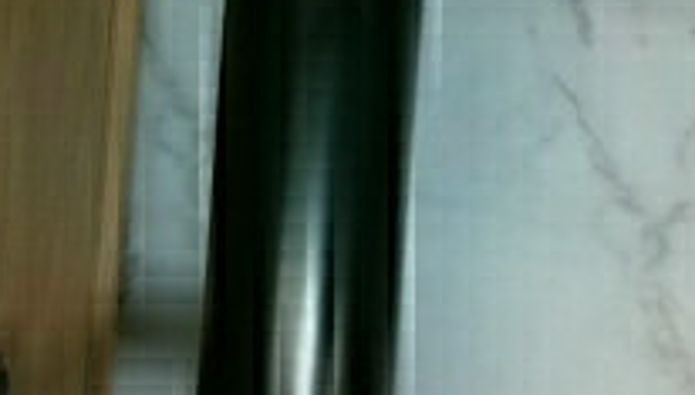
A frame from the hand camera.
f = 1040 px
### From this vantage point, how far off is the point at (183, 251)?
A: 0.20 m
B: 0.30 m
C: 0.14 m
A

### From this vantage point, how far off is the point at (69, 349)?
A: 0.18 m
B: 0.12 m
A

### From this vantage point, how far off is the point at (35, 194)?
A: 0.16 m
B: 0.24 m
A

